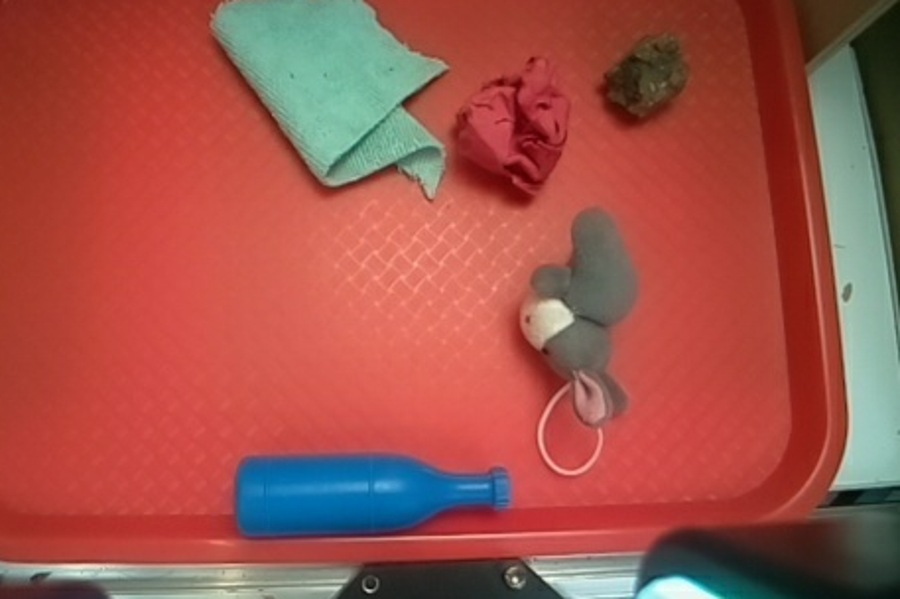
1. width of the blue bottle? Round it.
0.03 metres.
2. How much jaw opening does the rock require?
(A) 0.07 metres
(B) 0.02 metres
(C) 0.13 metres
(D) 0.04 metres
D
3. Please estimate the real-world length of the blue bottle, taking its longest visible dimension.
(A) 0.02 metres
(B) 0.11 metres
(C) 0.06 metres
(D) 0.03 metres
B
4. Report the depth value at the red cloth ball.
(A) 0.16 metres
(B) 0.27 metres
B
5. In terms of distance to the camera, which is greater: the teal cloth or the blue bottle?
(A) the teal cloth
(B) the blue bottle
A
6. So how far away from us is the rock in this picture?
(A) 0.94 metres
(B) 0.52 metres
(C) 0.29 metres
C
